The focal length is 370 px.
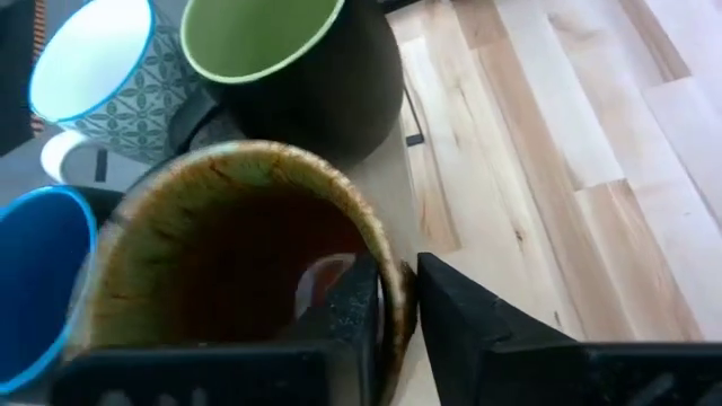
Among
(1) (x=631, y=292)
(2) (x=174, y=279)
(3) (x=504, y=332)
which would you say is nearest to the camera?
(3) (x=504, y=332)

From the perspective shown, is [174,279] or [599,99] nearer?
[174,279]

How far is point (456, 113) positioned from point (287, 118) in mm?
279

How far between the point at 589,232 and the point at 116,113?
362 mm

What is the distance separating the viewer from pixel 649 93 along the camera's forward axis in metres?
0.345

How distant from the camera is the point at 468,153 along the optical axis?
1.262ft

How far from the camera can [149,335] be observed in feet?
0.403

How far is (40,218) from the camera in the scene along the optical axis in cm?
18.2

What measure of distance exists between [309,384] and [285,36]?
20.4 centimetres

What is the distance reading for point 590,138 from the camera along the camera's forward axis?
1.146 feet

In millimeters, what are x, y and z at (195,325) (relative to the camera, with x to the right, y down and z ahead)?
(-65, 46, 141)

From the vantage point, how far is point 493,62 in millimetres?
410

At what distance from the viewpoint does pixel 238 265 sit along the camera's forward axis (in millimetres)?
159

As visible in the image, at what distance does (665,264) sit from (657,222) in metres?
0.036

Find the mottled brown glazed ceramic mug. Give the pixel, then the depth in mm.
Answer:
[241,265], 161 mm

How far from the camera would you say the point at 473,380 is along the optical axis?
6.4cm

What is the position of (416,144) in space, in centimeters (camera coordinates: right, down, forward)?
(5.9, -6.8, 40.8)

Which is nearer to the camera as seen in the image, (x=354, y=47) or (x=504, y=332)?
(x=504, y=332)
